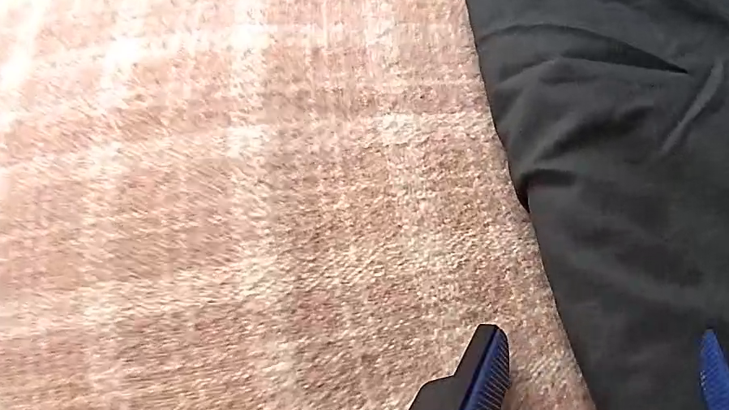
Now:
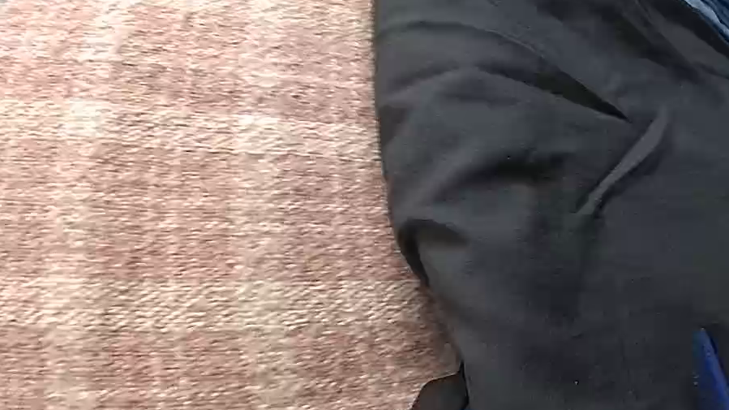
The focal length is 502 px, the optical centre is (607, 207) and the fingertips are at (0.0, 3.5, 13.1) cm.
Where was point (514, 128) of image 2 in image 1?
[601, 96]
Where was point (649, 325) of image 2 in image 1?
out of view
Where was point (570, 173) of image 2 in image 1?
[650, 121]
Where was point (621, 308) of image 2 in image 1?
[706, 214]
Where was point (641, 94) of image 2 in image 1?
[697, 52]
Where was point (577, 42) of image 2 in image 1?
[638, 18]
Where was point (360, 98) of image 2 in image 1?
[472, 91]
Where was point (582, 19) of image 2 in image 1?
out of view
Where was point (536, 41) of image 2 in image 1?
[604, 25]
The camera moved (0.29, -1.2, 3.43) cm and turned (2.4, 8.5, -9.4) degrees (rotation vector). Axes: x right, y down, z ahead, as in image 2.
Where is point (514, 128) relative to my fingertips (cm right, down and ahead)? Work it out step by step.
Same point in image 1: (601, 96)
Lens distortion: too large to triangulate
Estimated depth ≈ 11.1 cm
Right of the camera = (x - centre x) × depth / focal length = (514 - 607) × 11.1 / 502 = -2.1 cm
Down from the camera = (y - centre y) × depth / focal length = (128 - 207) × 11.1 / 502 = -1.7 cm
Offset = (right, down, depth) - fingertips = (-2.1, -1.7, 11.1) - (0.0, 3.5, 13.1) = (-2.1, -5.2, -2.0) cm
Between the fingers? no
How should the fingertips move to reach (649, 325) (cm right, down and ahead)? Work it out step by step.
Same point in image 1: out of view, so can't triangulate
Estimated depth ≈ 11.6 cm
Right of the camera = (x - centre x) × depth / focal length = (649 - 607) × 11.6 / 502 = 1.0 cm
Down from the camera = (y - centre y) × depth / focal length = (325 - 207) × 11.6 / 502 = 2.7 cm
Offset = (right, down, depth) - fingertips = (1.0, 2.7, 11.6) - (0.0, 3.5, 13.1) = (1.0, -0.8, -1.5) cm
Between the fingers? maybe
